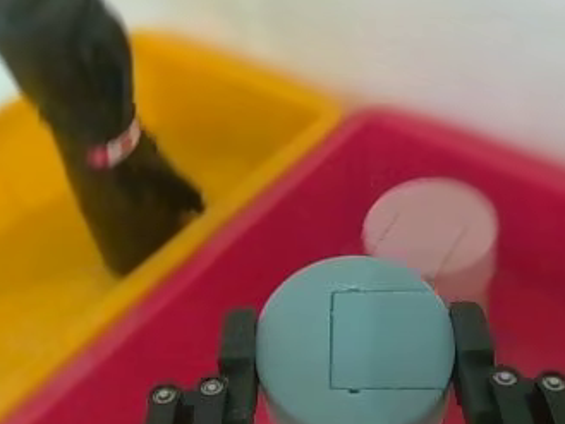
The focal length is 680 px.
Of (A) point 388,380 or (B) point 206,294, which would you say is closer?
(A) point 388,380

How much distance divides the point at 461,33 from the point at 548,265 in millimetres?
113

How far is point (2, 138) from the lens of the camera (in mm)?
391

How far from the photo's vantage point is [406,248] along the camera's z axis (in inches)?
9.76

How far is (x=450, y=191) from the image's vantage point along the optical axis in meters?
0.264

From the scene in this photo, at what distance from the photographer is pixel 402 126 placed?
1.056 ft

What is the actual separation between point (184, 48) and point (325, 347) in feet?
0.950

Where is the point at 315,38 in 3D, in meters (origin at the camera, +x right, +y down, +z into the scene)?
(0.018, -0.093, 0.357)

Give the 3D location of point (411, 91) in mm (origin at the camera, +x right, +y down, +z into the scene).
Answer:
(65, -61, 336)

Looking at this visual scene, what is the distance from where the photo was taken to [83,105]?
0.935ft

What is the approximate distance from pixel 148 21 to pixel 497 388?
1.200ft

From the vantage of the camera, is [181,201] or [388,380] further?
[181,201]

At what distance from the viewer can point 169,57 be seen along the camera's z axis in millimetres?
410

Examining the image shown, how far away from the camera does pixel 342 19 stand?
33.6 cm

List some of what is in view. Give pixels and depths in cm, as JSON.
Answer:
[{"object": "grey-blue lid", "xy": [351, 366], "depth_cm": 15.8}, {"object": "small red-and-white label", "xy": [114, 143], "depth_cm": 30.5}, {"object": "pale lid", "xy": [430, 234], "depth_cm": 25.0}]

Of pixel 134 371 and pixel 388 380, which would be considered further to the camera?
pixel 134 371

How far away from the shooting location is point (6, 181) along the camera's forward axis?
40.1 cm

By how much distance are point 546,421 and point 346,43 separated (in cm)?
24.4
